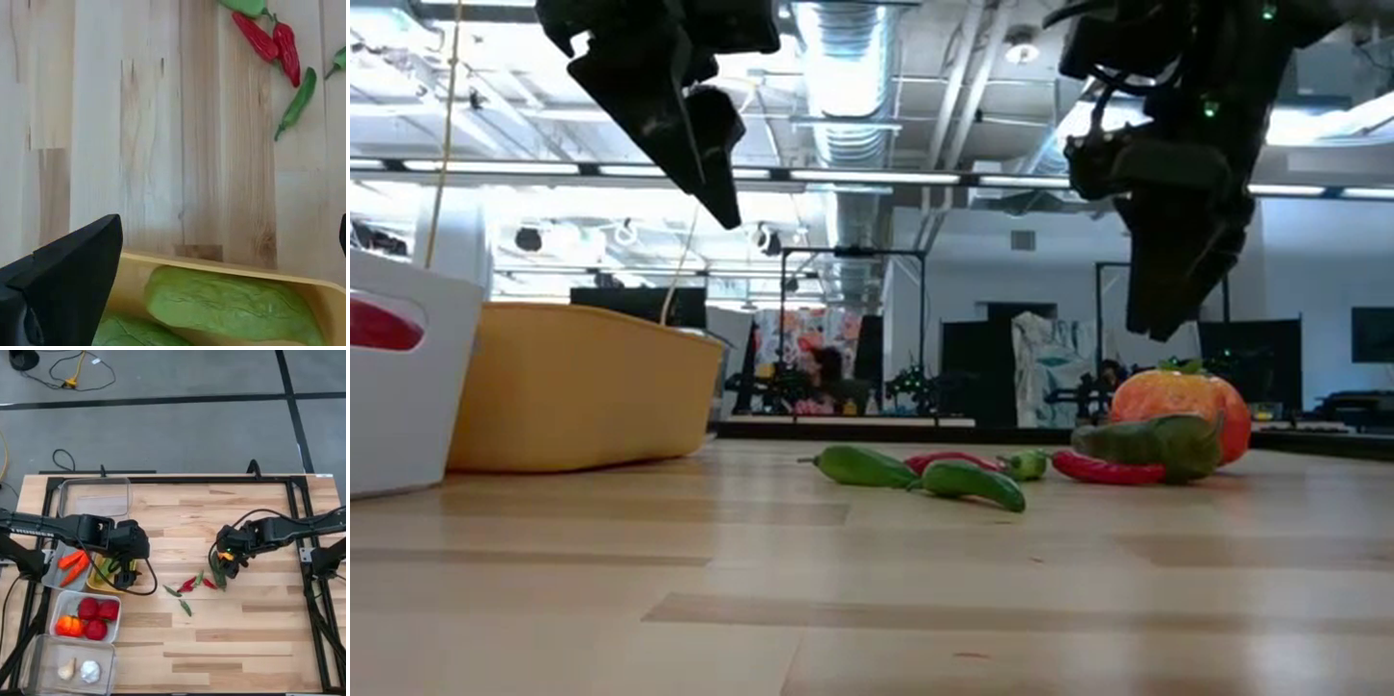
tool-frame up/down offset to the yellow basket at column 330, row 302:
95 millimetres down
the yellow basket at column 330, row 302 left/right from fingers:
75 millimetres right
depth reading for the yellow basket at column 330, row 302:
208 millimetres
